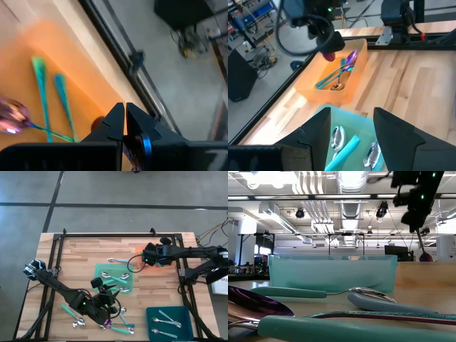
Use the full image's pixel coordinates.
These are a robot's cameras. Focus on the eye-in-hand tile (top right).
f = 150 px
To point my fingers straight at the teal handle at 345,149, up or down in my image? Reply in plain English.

Camera frame says down.

